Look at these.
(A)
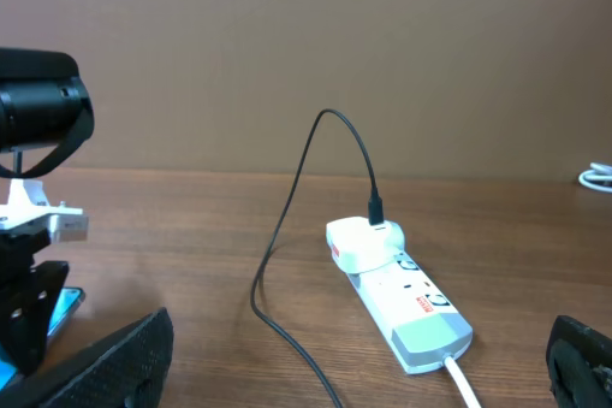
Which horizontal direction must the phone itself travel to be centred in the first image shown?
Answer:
right
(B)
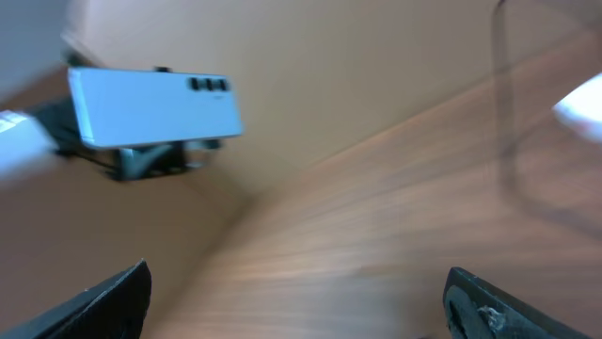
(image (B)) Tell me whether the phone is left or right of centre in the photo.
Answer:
left
